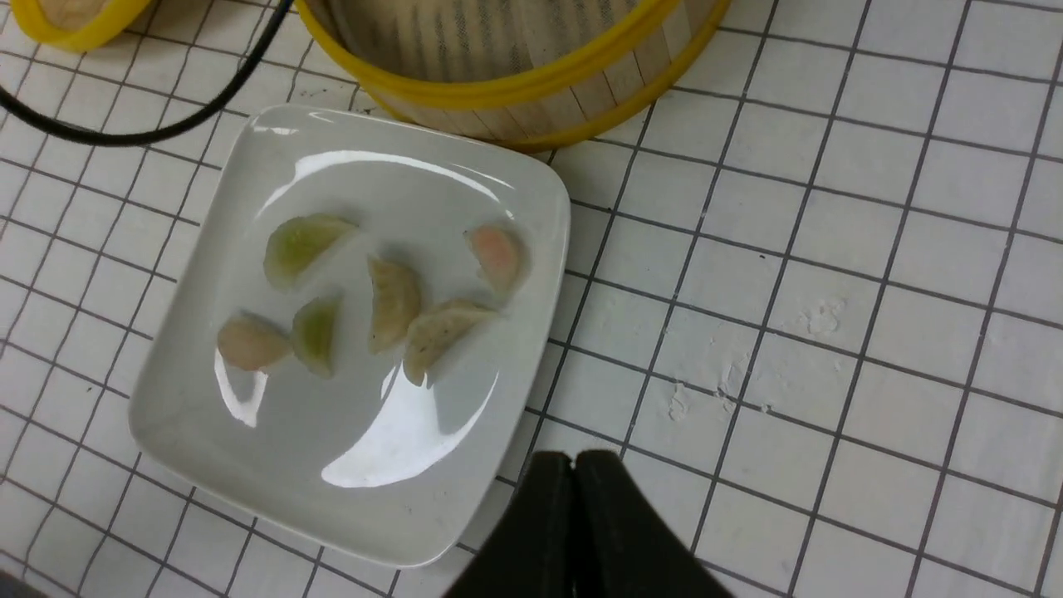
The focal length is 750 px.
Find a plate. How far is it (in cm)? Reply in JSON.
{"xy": [355, 455], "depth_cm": 42.5}
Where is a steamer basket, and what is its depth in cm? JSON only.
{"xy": [533, 110], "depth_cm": 39.3}
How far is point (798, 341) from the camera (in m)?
0.38
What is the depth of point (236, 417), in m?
0.45
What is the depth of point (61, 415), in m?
0.49
